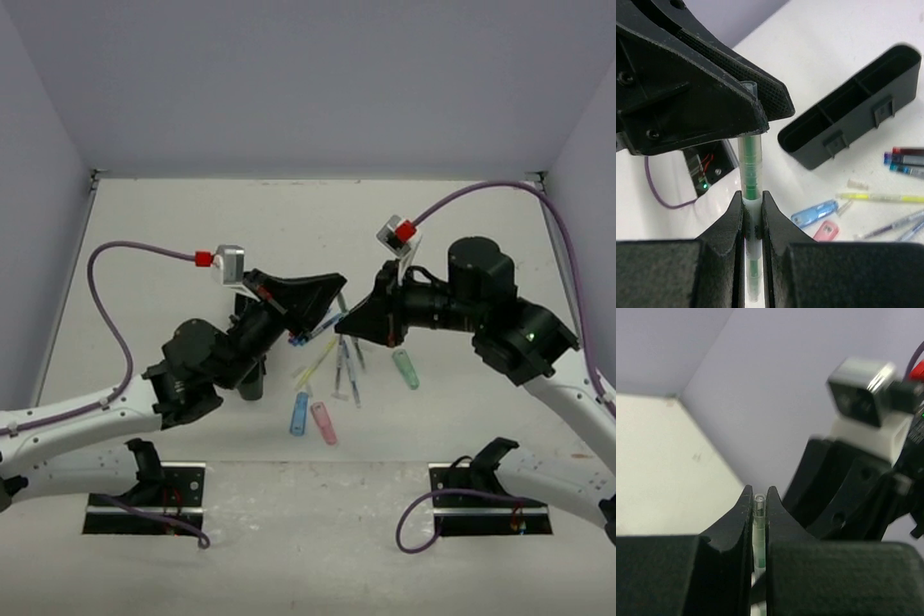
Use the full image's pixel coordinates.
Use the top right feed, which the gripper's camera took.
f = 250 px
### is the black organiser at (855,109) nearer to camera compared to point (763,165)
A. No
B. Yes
B.

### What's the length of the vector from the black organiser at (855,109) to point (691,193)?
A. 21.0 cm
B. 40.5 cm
B.

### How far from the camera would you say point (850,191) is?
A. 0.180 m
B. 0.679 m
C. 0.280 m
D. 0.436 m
D.

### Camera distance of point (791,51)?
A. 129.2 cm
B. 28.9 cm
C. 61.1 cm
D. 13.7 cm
C.

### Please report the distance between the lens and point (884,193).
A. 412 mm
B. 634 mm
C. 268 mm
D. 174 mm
A.

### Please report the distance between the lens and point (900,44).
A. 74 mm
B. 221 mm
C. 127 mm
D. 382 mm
D.

